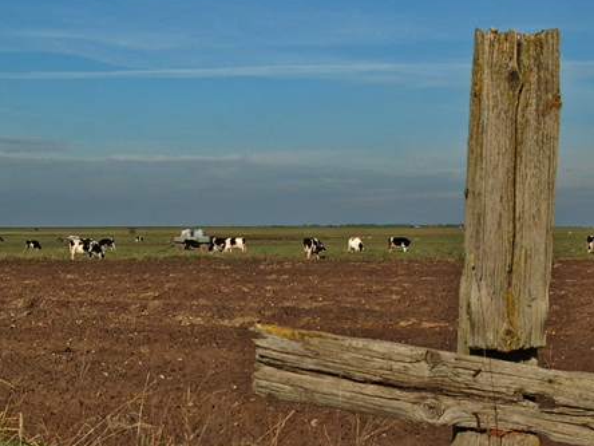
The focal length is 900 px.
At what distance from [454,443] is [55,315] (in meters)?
16.9

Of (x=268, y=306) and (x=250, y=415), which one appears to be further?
(x=268, y=306)

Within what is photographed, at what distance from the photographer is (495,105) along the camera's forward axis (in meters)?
4.22

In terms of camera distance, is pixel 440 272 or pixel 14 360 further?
pixel 440 272

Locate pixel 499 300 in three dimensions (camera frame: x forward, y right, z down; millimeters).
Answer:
(4176, 932, 359)

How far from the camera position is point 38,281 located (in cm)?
3030

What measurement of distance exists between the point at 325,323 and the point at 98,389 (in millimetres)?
7963

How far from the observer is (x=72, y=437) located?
7949mm

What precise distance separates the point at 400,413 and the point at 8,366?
31.9ft

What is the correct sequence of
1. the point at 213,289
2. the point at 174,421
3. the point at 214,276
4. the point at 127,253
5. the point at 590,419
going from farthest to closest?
1. the point at 127,253
2. the point at 214,276
3. the point at 213,289
4. the point at 174,421
5. the point at 590,419

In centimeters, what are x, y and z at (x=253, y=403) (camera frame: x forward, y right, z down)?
(1009, -49, 204)

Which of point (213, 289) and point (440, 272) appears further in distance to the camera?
point (440, 272)

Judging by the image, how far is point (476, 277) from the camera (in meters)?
4.22

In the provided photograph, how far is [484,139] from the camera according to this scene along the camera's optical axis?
4225 mm

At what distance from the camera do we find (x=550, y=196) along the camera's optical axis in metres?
4.23

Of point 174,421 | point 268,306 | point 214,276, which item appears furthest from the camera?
point 214,276

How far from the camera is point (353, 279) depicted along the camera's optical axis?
31409 mm

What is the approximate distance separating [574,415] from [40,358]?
10.8 metres

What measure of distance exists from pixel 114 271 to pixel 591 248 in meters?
36.0

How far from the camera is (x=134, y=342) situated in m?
15.3

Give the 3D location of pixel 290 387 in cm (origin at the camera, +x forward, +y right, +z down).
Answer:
(432, -3, 80)

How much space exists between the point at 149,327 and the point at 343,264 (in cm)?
2496

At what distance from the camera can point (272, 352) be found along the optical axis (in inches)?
170
